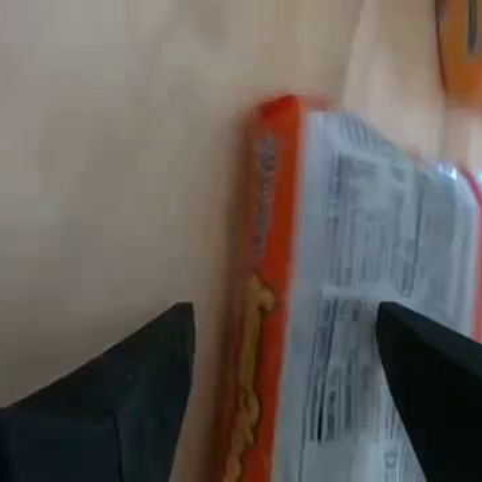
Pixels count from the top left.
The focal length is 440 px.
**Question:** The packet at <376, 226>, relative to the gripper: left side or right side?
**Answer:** right

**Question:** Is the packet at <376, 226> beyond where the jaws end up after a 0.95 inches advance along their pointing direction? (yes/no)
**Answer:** no

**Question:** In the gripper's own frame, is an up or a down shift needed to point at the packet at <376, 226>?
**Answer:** up

